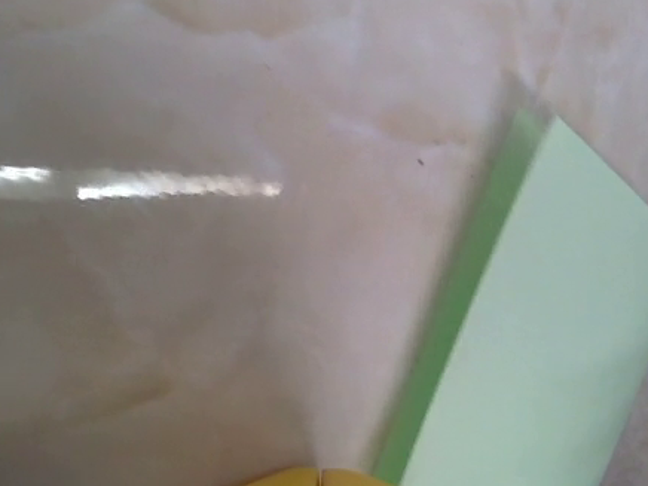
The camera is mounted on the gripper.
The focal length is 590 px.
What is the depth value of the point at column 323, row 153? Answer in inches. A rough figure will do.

3

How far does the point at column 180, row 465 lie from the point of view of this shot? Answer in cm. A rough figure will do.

7

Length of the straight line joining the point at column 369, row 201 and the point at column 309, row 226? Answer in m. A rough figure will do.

0.01

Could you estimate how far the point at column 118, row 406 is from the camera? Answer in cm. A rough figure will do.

7

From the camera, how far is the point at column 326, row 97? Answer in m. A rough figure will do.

0.08

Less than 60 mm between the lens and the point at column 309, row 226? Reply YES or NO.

NO

